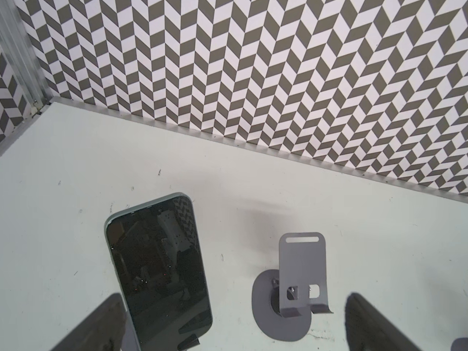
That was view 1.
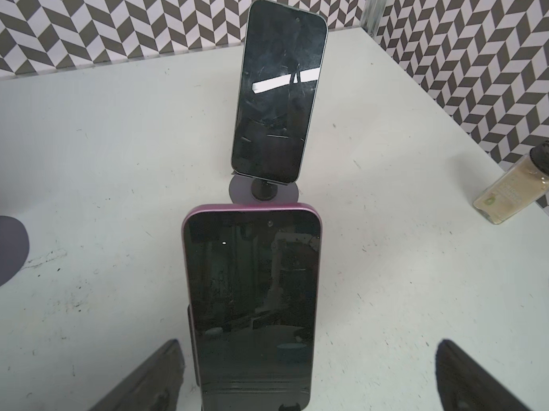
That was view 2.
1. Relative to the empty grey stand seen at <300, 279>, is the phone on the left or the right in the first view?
Left
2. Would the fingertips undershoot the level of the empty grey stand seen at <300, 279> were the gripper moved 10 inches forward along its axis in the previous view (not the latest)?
No
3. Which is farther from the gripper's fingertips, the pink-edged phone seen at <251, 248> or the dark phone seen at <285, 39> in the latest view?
The dark phone
